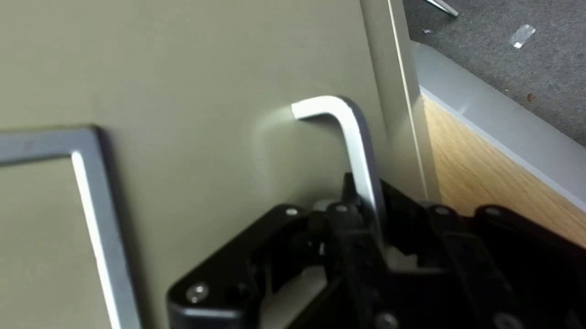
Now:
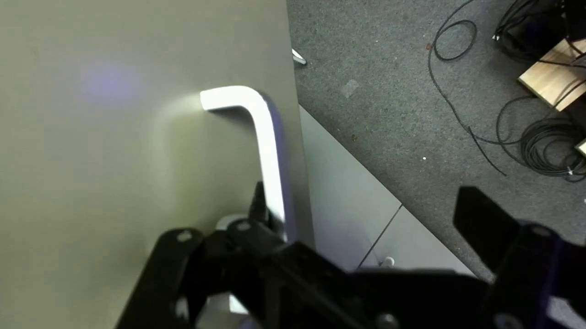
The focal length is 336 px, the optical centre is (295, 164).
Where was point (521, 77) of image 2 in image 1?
out of view
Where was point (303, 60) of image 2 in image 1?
[455, 11]
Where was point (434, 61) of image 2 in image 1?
out of view
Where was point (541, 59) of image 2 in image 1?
out of view
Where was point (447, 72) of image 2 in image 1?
out of view
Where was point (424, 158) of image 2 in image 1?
out of view
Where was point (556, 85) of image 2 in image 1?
out of view
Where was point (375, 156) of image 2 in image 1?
[564, 116]
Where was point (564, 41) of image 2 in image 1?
out of view
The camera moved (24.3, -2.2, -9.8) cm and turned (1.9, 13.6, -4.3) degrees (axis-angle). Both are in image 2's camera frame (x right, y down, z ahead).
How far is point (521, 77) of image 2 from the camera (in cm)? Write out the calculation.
In image 1: out of view, so can't triangulate
Depth ≈ 97.7 cm
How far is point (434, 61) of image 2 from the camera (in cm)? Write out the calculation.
In image 1: out of view, so can't triangulate
Depth ≈ 112.0 cm
